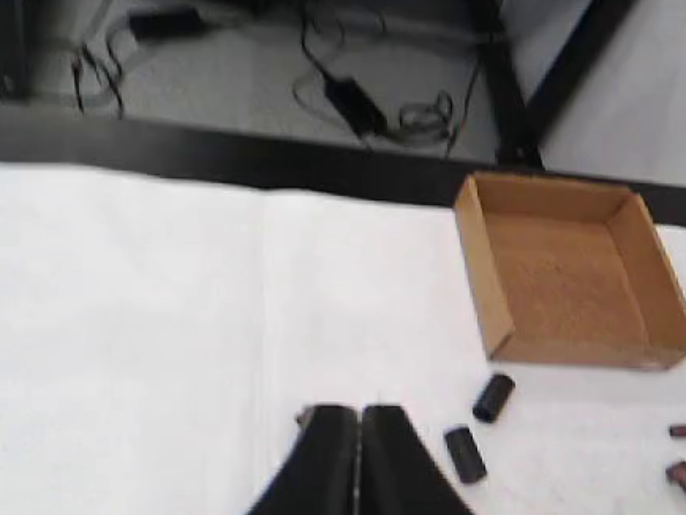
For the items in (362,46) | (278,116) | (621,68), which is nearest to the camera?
(621,68)

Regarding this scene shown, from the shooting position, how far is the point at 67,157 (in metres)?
0.578

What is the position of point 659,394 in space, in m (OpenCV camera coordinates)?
(0.233, 0.100, 0.575)

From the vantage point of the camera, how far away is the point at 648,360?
567 millimetres

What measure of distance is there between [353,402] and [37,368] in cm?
19.4

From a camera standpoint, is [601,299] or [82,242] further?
[601,299]

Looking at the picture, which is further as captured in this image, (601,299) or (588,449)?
(601,299)

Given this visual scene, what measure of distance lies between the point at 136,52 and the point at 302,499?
179.4cm

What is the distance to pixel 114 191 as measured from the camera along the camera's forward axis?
0.561 meters

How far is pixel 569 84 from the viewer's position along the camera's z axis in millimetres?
1647

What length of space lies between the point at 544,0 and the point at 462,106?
0.303 meters

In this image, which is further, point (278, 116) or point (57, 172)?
point (278, 116)

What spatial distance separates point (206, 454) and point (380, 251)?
8.19 inches

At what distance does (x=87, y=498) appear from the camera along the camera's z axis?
42.8 cm

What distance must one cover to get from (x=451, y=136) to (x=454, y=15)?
50.2 centimetres

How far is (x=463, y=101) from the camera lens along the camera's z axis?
6.325ft

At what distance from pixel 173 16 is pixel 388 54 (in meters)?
0.532

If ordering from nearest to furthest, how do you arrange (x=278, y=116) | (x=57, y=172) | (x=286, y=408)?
(x=286, y=408) < (x=57, y=172) < (x=278, y=116)

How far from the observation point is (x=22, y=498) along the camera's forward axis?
420 millimetres

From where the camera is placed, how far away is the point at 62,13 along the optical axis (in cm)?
176.6

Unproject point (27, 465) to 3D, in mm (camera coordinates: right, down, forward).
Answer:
(-171, 113, 430)

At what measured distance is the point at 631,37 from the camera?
151.4cm

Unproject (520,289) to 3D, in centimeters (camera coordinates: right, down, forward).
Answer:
(13.7, 2.5, 60.1)
